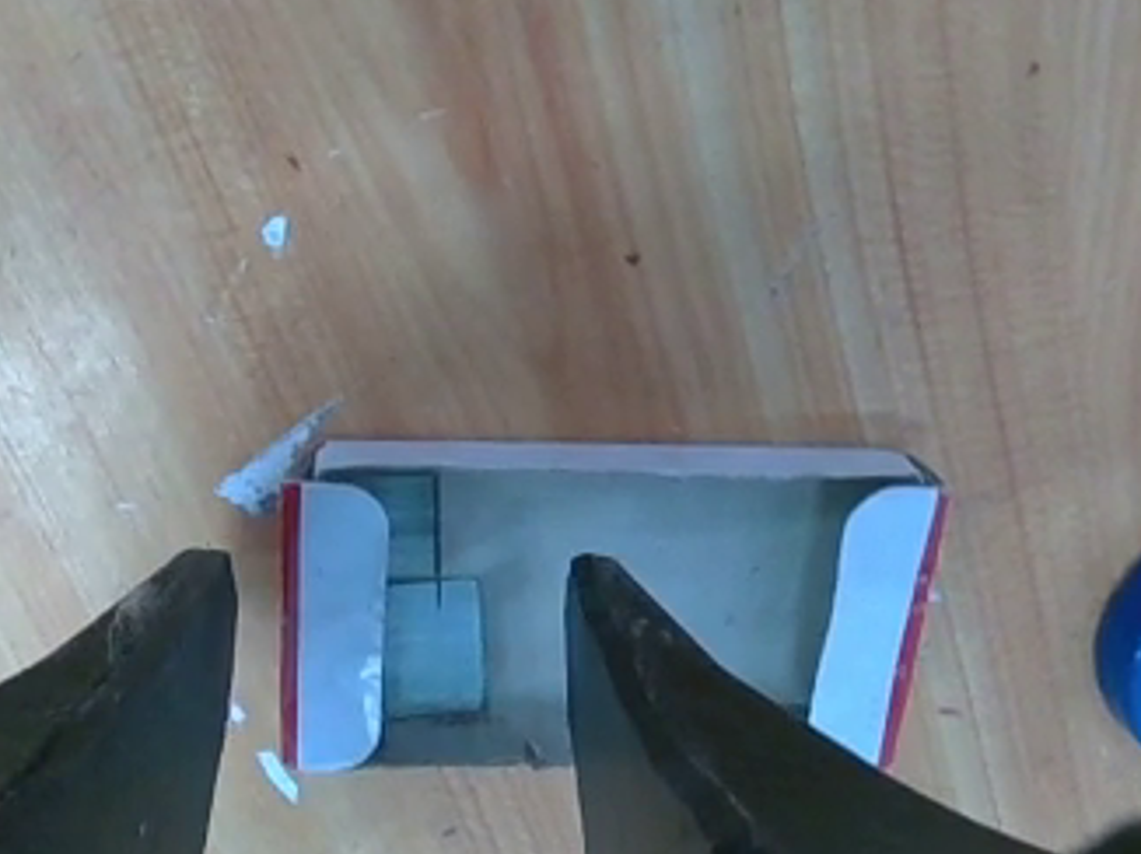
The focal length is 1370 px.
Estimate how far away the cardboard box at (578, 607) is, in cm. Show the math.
Physical size: about 7.3 cm
Endpoints: (285, 607), (922, 607)
Apparent size = 922 - 285 = 637 px
Depth = focal length * physical size / apparent size = 1370 * 7.3 / 637 = 15.7 cm
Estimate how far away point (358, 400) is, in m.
0.151
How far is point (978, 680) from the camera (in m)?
0.170
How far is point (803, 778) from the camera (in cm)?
8.4
